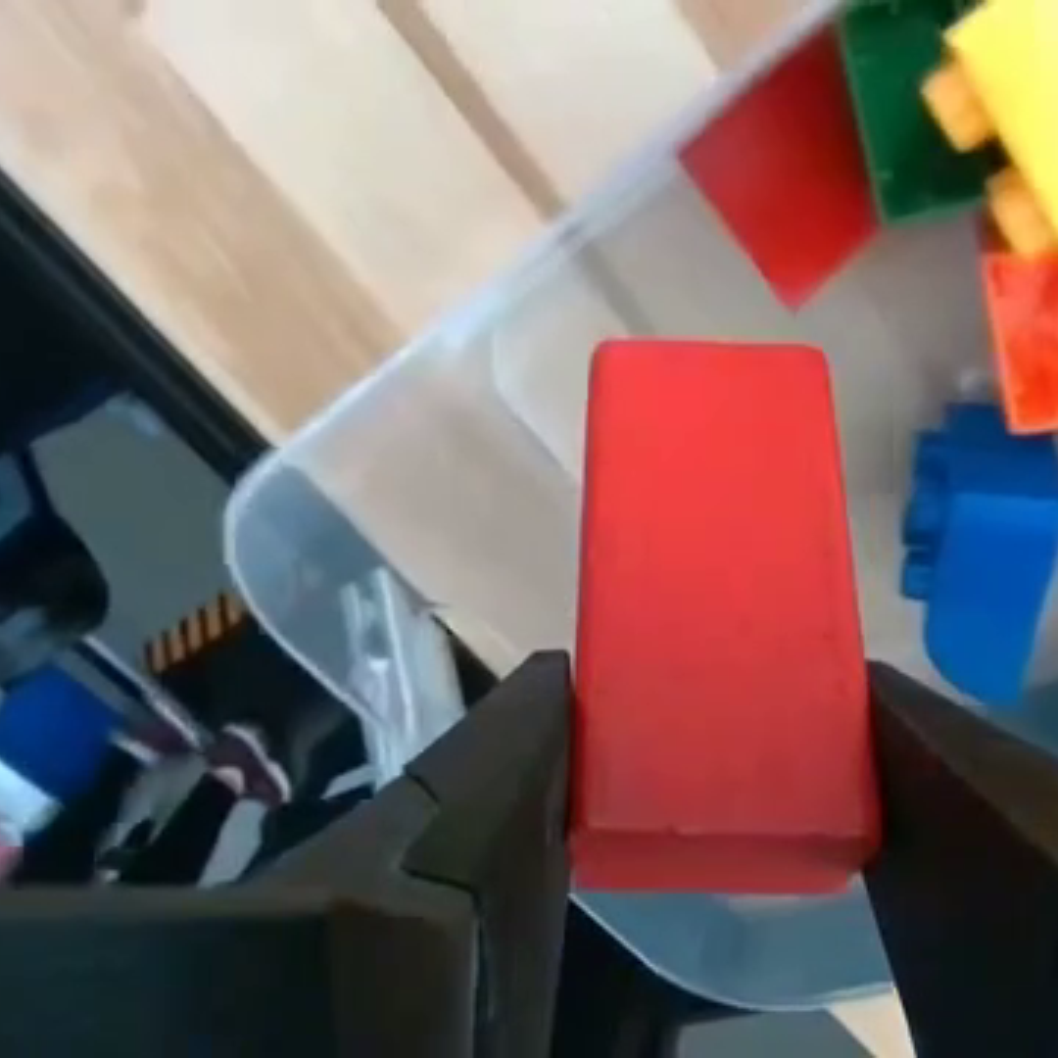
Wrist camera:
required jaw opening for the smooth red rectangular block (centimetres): 3
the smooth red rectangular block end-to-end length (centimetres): 6
